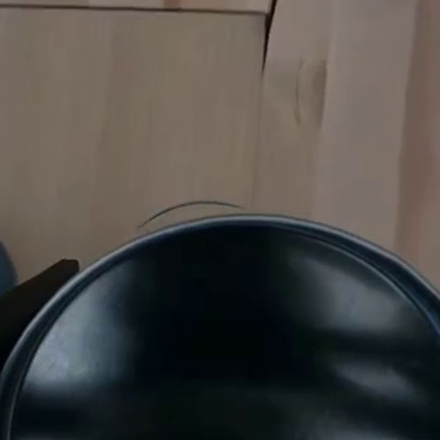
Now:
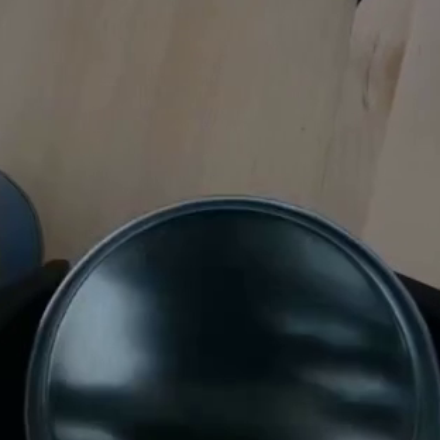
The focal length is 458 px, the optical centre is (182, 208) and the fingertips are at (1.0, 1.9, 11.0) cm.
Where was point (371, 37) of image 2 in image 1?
[295, 57]
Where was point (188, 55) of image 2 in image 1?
[126, 102]
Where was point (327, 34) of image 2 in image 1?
[243, 66]
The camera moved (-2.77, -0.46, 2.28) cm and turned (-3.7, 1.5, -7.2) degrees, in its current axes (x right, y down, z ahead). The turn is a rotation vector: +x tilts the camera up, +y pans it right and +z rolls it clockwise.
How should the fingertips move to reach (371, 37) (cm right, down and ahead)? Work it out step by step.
In image 1: (295, 57)
Lens distortion: small
Without the rotation = (295, 57) rotated by (3.7, -1.5, 7.2) degrees = (305, 40)
Shift in x = 305 − 371 = -66 px
Pixels from centre = 305 − 182 = 123 px
Depth = (focal length × move right − pixels from centre × move ahead) / shift = (458 × (-2.77) − 123 × 2.28) / (-66) = (-1268.66 − 280.44) / (-66) = -1549.1 / (-66) = 23.5 cm
Right of the camera ≈ 9.8 cm
Down from the camera ≈ -8.9 cm
From the fingertips = (right, down, depth) − fingertips = (9.8, -8.9, 23.5) − (1.0, 1.9, 11.0) = (8.8, -10.8, 12.5) cm
Between the fingers? no
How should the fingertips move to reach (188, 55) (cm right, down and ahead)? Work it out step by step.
In image 1: (126, 102)
Lens distortion: small
Without the rotation = (126, 102) rotated by (3.7, -1.5, 7.2) degrees = (129, 63)
Shift in x = 129 − 188 = -59 px
Pixels from centre = 129 − 182 = -53 px
Depth = (focal length × move right − pixels from centre × move ahead) / shift = (458 × (-2.77) − (-53) × 2.28) / (-59) = (-1268.66 − (-120.84)) / (-59) = -1147.82 / (-59) = 19.5 cm
Right of the camera = (x − centre x) × depth / focal length = (188 − 182) × 19.5 / 458 = 0.3 cm
Down from the camera = (y − centre y) × depth / focal length = (55 − 208) × 19.5 / 458 = -6.5 cm
From the fingertips = (right, down, depth) − fingertips = (0.3, -6.5, 19.5) − (1.0, 1.9, 11.0) = (-0.7, -8.4, 8.5) cm
Between the fingers? no
